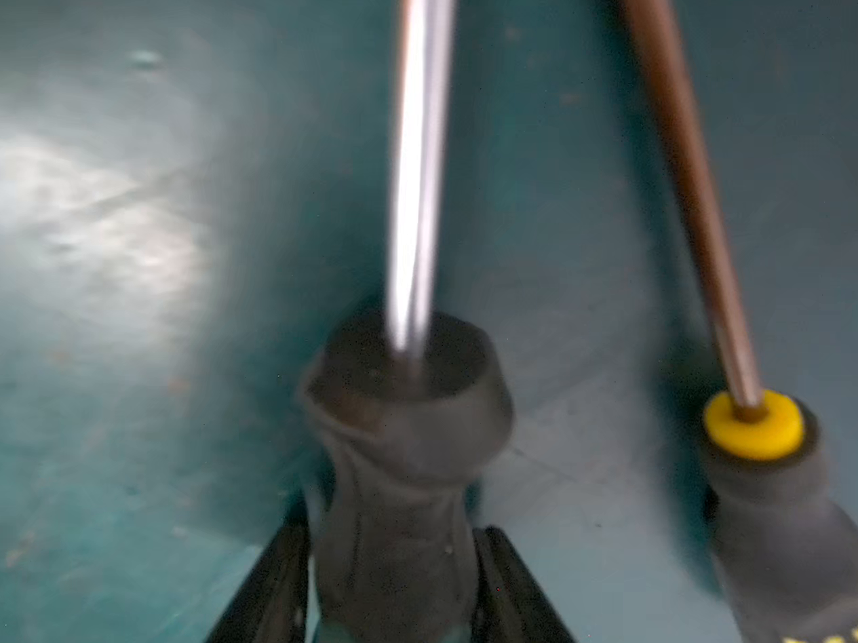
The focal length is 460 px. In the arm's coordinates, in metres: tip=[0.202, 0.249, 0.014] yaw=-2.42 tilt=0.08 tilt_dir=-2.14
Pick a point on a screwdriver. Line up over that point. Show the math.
Screwdriver: at (800, 574)
Spot straight below the gripper: (386, 530)
Gap right in the image: about 0.078 m
Gap up in the image: about 0.005 m, ignoring height (the point only appears below the landing spot because of the viewpoint)
Image right, in the arm's axes = (cos(yaw), sin(yaw)) = (cos(-2.42), sin(-2.42)) = (-0.751, -0.661)
Image up, in the arm's axes = (-sin(yaw), cos(yaw)) = (0.661, -0.751)
Move = gap right * image right + gap up * image up = 0.078 * (-0.751, -0.661) + 0.005 * (0.661, -0.751) = (-0.055, -0.055) m
Target = tip + move = (0.202, 0.249) + (-0.055, -0.055) = (0.147, 0.194) m
Length of the move = sqrt((-0.055)^2 + (-0.055)^2) = 0.078 m
Lined up already (within 0.02 m)? 0.078 >= 0.02, so no
